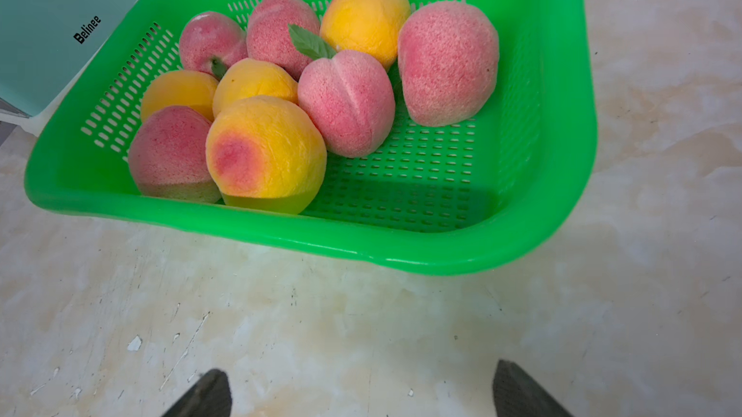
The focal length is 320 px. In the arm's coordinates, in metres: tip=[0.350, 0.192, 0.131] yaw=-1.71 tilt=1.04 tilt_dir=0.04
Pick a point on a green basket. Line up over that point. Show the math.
Green basket: at (462, 193)
Spot straight below the gripper: (421, 402)
Error right in the image ≈ 0.041 m
Error up in the image ≈ 0.123 m
Image right, in the arm's axes = (cos(yaw), sin(yaw)) = (cos(-1.71), sin(-1.71)) = (-0.139, -0.990)
Image up, in the arm's axes = (-sin(yaw), cos(yaw)) = (0.990, -0.139)
Move = error right × image right + error up × image up = 0.041 × (-0.139, -0.990) + 0.123 × (0.990, -0.139) = (0.116, -0.058) m
New position = tip + move = (0.350, 0.192) + (0.116, -0.058) = (0.466, 0.134) m
Length of the move = √(0.116² + (-0.058)²) = 0.130 m
Lined up before the move (within 0.02 m)? 0.130 ≥ 0.02, so no
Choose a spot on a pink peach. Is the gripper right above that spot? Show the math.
Pink peach: at (344, 87)
Spot straight below the gripper: (421, 402)
Error right in the image ≈ -0.027 m
Error up in the image ≈ 0.173 m
Image right, in the arm's axes = (cos(yaw), sin(yaw)) = (cos(-1.71), sin(-1.71)) = (-0.139, -0.990)
Image up, in the arm's axes = (-sin(yaw), cos(yaw)) = (0.990, -0.139)
Move = error right × image right + error up × image up = -0.027 × (-0.139, -0.990) + 0.173 × (0.990, -0.139) = (0.175, 0.003) m
New position = tip + move = (0.350, 0.192) + (0.175, 0.003) = (0.525, 0.195) m
Length of the move = √(0.175² + 0.003²) = 0.175 m
Lined up (within 0.02 m)? 0.175 ≥ 0.02, so no
